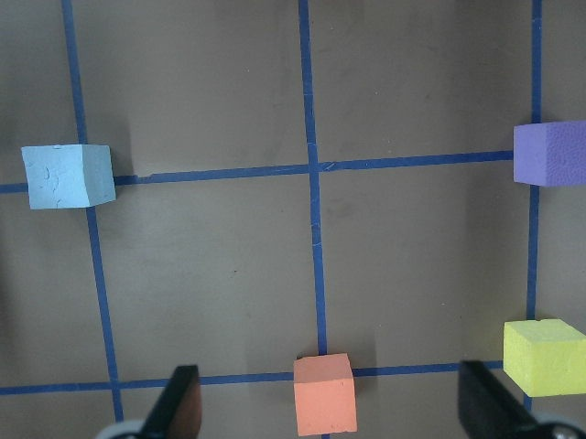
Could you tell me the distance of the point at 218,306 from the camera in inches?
18.88

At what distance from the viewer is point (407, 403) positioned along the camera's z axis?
1.623ft

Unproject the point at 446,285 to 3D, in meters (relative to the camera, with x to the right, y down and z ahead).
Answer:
(0.168, 0.074, 0.473)

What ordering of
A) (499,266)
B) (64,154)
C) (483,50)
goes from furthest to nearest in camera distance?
(499,266) > (483,50) > (64,154)

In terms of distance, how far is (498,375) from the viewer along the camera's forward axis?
48.8cm

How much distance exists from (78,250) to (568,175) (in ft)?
1.654

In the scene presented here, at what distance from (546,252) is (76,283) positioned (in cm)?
52.2

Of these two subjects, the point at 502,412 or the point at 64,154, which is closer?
the point at 502,412

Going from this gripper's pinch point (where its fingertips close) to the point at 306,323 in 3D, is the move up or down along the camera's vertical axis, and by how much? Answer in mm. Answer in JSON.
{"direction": "down", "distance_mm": 60}

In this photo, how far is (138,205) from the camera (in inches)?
18.24

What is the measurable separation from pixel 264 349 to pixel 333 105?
0.282 m

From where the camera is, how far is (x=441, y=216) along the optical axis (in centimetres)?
46.1

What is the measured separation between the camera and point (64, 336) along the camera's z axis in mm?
487

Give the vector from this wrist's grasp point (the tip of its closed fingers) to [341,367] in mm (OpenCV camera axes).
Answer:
(38, 100, 295)

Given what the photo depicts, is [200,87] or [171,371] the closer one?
[200,87]

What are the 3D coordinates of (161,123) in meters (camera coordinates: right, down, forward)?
(-0.141, -0.101, 0.450)

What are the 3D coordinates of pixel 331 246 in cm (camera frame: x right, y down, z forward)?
(4.1, 3.0, 46.7)

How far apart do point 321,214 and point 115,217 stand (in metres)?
0.225

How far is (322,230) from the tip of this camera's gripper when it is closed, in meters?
0.309

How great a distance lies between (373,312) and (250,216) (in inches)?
6.87

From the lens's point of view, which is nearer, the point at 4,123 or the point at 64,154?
the point at 64,154

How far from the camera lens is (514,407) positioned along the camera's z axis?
4.46 inches

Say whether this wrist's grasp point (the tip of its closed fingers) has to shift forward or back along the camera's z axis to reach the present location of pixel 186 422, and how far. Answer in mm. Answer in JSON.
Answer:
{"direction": "back", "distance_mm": 31}

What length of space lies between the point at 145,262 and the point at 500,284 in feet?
1.295

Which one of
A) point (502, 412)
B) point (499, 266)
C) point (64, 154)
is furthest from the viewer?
point (499, 266)

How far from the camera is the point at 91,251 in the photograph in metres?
0.472

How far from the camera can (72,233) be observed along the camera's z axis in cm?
46.9
